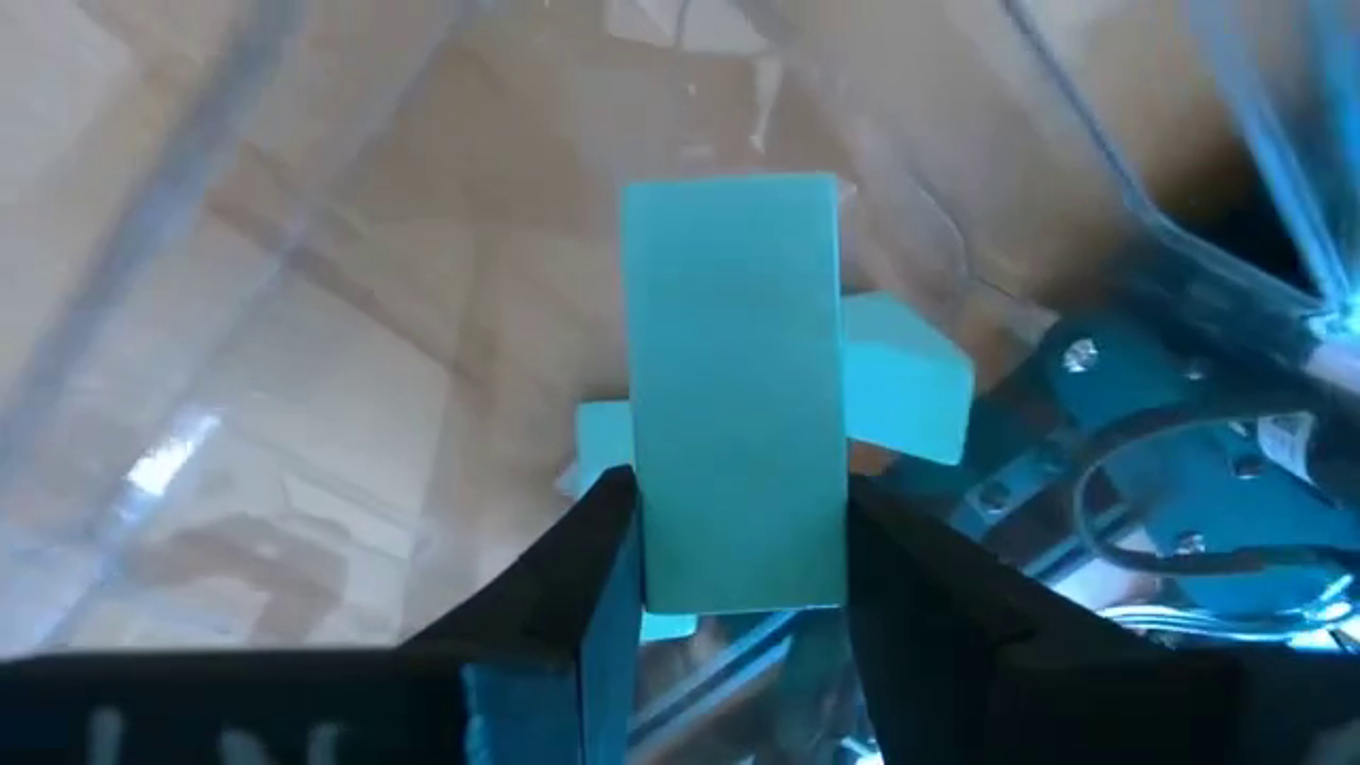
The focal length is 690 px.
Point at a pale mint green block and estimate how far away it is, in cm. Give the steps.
Pixel: (736, 364)
Edges: (727, 179), (745, 610)
Size in pixels = √((745 - 727)² + (610 - 179)²) = 431 px
Actual size ≈ 5.8 cm
Distance = focal length · actual size / size in pixels = 690 · 5.8 / 431 = 9.3 cm
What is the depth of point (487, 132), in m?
0.150
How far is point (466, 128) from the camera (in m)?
0.149
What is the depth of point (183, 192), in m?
0.144
